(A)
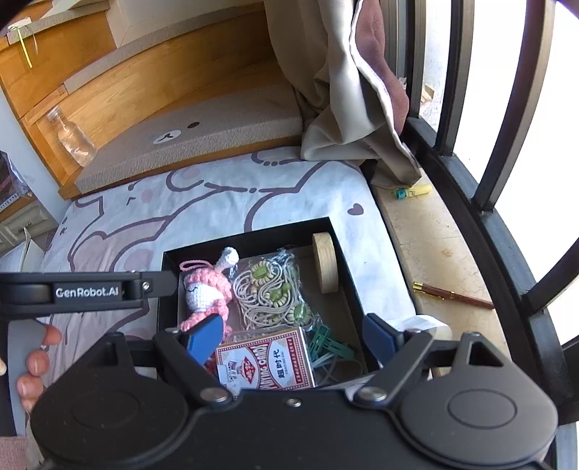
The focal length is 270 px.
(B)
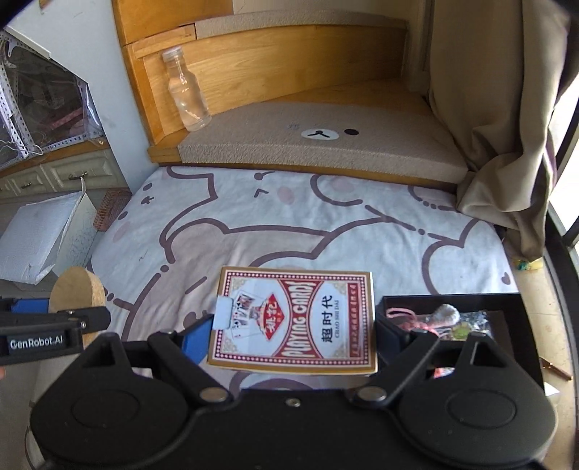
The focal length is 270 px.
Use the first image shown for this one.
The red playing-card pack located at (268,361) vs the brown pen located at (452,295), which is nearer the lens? red playing-card pack
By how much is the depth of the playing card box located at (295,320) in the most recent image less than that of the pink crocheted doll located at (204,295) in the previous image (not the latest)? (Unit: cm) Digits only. 15.4
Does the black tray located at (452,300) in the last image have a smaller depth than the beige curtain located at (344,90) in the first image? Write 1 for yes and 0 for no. 1
